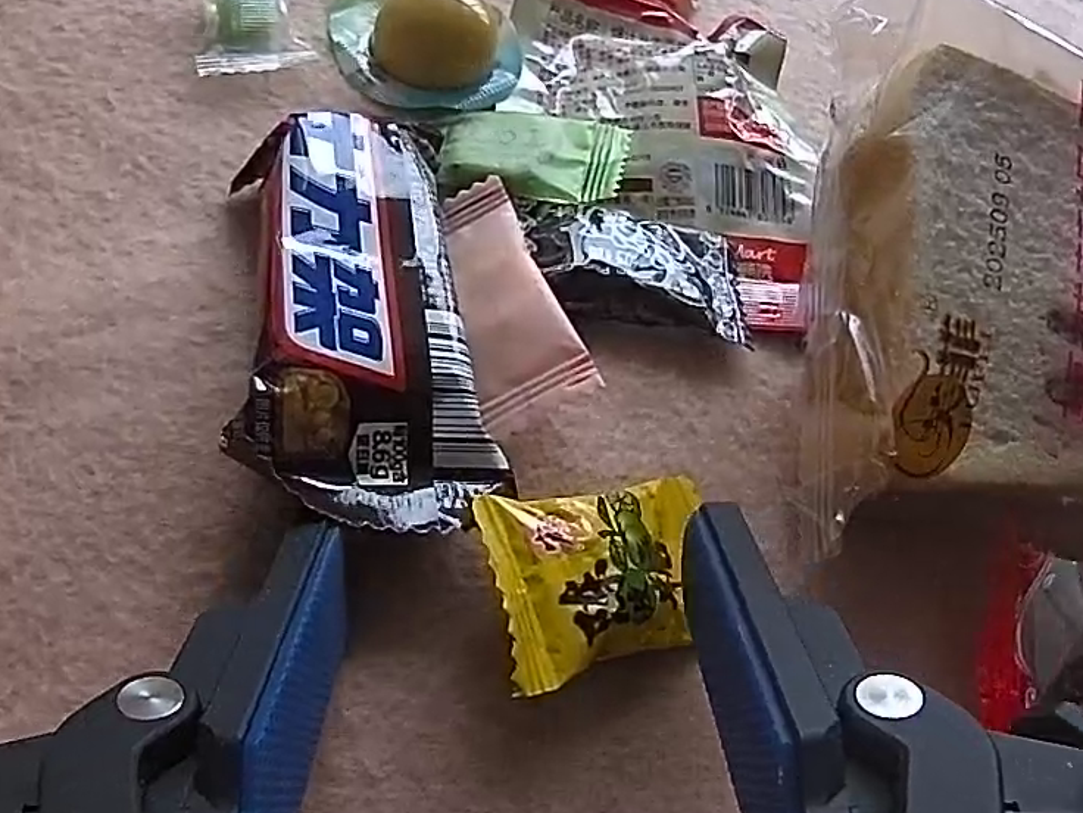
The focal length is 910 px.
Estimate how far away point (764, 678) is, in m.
0.08
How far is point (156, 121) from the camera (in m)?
0.16
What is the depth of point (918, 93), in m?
0.13
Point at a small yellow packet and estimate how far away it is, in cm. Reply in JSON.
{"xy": [590, 572], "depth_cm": 11.7}
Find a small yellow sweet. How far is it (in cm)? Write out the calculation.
Pixel: (434, 33)
Edges: (374, 24), (496, 45)
Apparent span = √((496 − 374)² + (45 − 24)²) = 124 px
Real span ≈ 2.6 cm
Distance from the camera = focal length × real span ÷ apparent span = 910 × 2.6 ÷ 124 = 19.1 cm
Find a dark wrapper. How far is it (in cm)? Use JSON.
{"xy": [361, 413], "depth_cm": 12.1}
